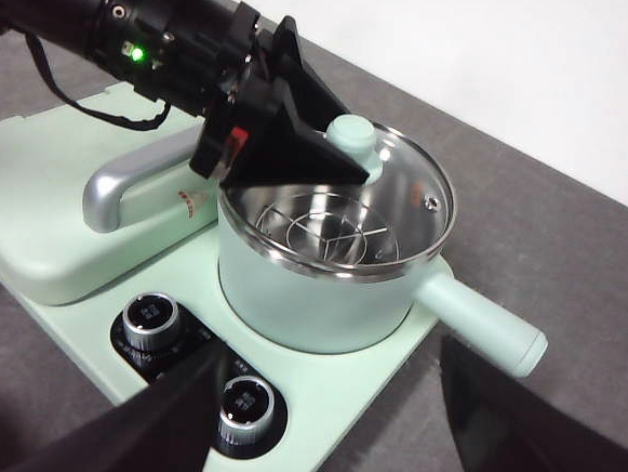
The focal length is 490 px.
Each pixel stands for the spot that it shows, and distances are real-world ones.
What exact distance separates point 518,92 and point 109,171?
529 millimetres

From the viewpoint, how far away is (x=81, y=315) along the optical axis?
0.325 meters

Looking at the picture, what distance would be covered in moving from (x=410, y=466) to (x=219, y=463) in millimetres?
142

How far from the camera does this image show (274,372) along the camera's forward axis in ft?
1.038

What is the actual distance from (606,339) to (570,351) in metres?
0.046

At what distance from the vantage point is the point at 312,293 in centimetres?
28.4

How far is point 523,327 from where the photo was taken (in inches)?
11.38

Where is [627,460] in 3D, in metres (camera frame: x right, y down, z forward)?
(0.046, 0.033, 0.069)

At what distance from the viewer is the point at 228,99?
253mm

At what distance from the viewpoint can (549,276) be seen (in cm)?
49.6

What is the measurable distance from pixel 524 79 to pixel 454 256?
28.6 centimetres

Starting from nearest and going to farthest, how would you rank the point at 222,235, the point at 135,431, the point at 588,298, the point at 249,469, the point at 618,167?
the point at 135,431, the point at 249,469, the point at 222,235, the point at 588,298, the point at 618,167

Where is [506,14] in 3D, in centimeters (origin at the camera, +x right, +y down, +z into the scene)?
(24.0, -27.6, 60.3)

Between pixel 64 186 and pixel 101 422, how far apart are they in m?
0.316

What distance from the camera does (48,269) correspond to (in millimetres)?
311

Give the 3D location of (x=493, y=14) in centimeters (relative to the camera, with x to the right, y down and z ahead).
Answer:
(22.7, -28.0, 61.2)

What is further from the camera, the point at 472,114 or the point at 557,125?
the point at 472,114

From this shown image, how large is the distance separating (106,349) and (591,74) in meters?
0.590

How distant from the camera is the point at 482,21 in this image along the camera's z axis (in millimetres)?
623

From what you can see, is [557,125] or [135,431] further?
[557,125]

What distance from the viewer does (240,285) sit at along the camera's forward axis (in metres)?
0.318

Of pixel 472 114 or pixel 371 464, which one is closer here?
pixel 371 464

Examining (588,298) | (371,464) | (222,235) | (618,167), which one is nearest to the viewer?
(222,235)
